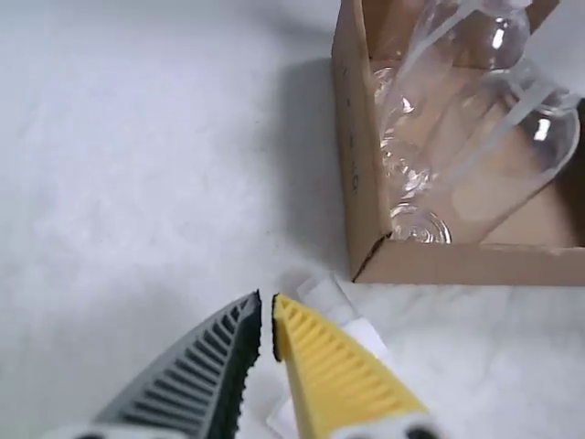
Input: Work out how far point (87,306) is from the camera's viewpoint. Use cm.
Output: 18.0
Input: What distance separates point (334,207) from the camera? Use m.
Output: 0.212
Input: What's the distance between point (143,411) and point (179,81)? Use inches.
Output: 7.8
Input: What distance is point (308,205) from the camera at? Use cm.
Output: 21.2
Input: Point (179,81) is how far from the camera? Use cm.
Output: 23.7
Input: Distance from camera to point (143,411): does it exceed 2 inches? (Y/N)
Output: Y
